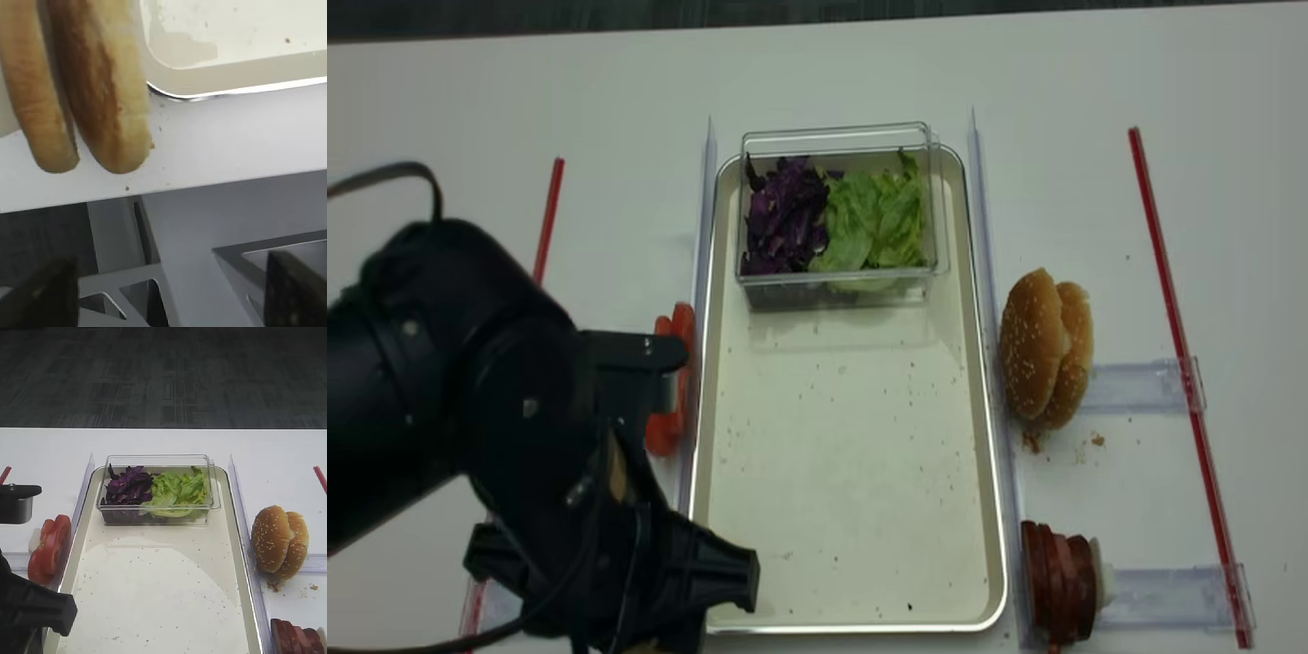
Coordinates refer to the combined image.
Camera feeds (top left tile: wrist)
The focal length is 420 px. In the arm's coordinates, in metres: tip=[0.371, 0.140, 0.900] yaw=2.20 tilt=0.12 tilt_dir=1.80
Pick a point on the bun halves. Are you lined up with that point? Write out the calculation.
Bun halves: at (70, 81)
Where the gripper would land: (143, 142)
Gap right in the image ≈ -0.032 m
Gap up in the image ≈ 0.042 m
Image right, in the arm's axes = (cos(yaw), sin(yaw)) = (cos(2.20), sin(2.20)) = (-0.589, 0.808)
Image up, in the arm's axes = (-sin(yaw), cos(yaw)) = (-0.808, -0.589)
Move = gap right · image right + gap up · image up = -0.032 · (-0.589, 0.808) + 0.042 · (-0.808, -0.589) = (-0.015, -0.051) m
Goal = tip + move = (0.371, 0.140) + (-0.015, -0.051) = (0.356, 0.089) m
Distance to move = √((-0.015)² + (-0.051)²) = 0.053 m
Lined up (within 0.02 m)? 0.053 ≥ 0.02, so no
